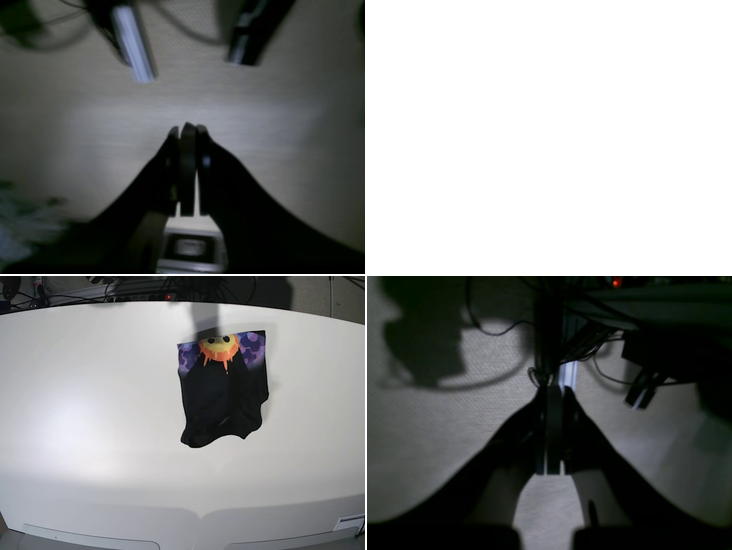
How far away from the viewer does the point at <261, 12> sit?
56.1 centimeters.

The point at <270, 58> from the point at <291, 25>, distance?
10.4 centimeters.

So how far away from us is the point at <291, 25> in this picture?
57.0 centimeters.

How far from the camera would you say the point at <270, 58> is?
64.3 centimeters.

How much distance separates the camera from the point at <319, 65>?
63.1 centimeters.

How far do you reckon the point at <261, 12> is from the point at <357, 17>?
25.8 centimeters.

How far do you reckon the point at <319, 65> is from the point at <270, 50>?
16.4 centimeters.

